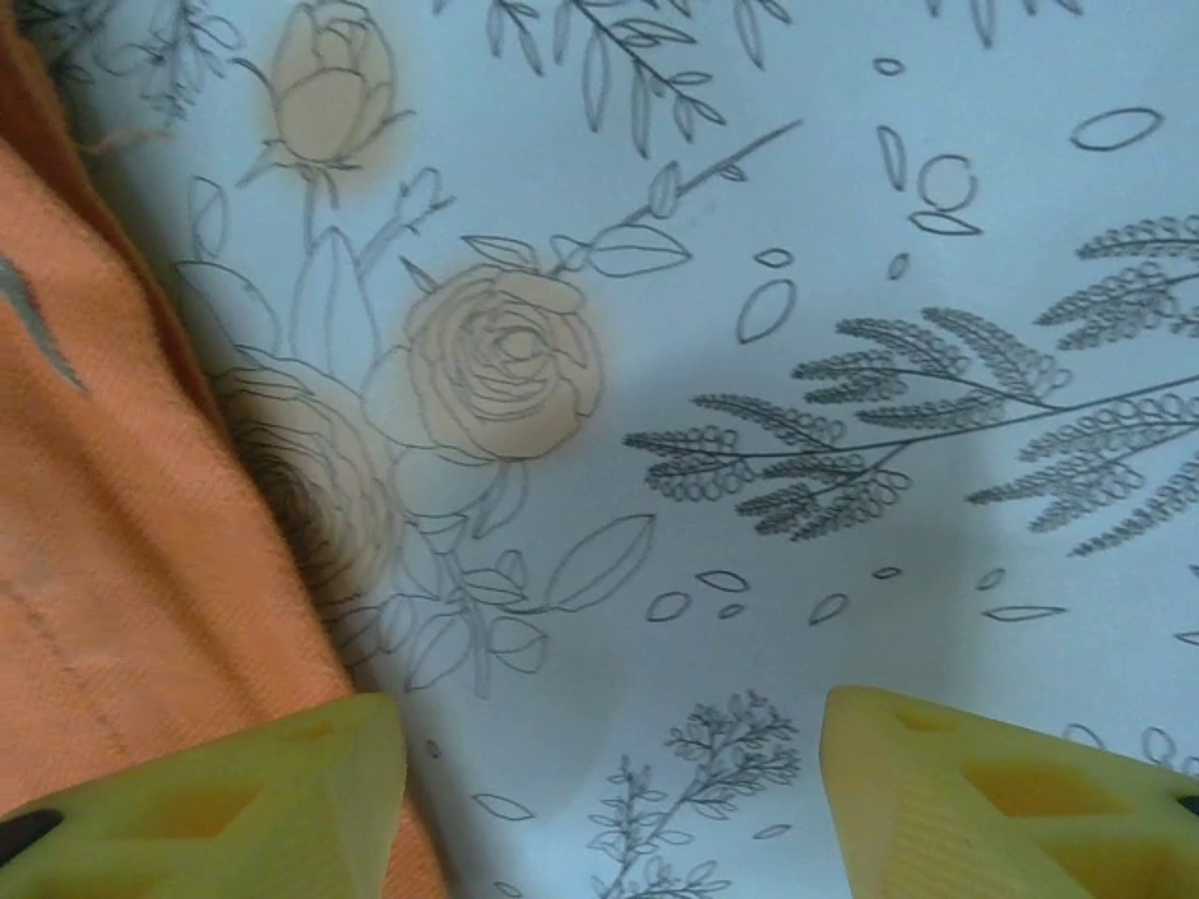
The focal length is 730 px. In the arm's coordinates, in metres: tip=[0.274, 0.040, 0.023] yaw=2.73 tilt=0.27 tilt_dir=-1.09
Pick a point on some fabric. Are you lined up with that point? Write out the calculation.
Fabric: at (147, 562)
Where the gripper would land: (631, 674)
Error right in the image ≈ -0.069 m
Error up in the image ≈ 0.017 m
Image right, in the arm's axes = (cos(yaw), sin(yaw)) = (cos(2.73), sin(2.73)) = (-0.916, 0.400)
Image up, in the arm's axes = (-sin(yaw), cos(yaw)) = (-0.400, -0.916)
Move = error right * image right + error up * image up = -0.069 * (-0.916, 0.400) + 0.017 * (-0.400, -0.916) = (0.056, -0.043) m
Target = tip + move = (0.274, 0.040) + (0.056, -0.043) = (0.330, -0.003) m
Length of the move = sqrt(0.056^2 + (-0.043)^2) = 0.071 m
Lined up (within 0.02 m)? 0.071 >= 0.02, so no
